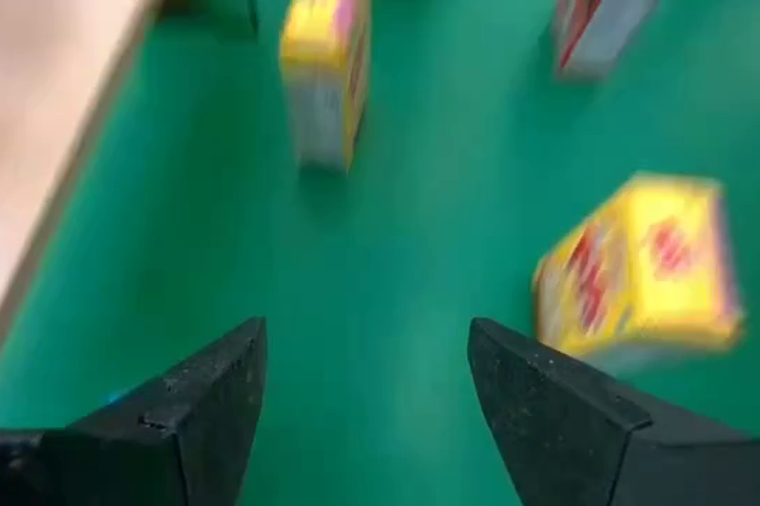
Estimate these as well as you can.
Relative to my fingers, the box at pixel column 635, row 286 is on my right.
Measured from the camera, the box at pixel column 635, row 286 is 20.5 cm away.
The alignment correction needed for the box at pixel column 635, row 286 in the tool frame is 12.9 cm to the right and 2.7 cm down.
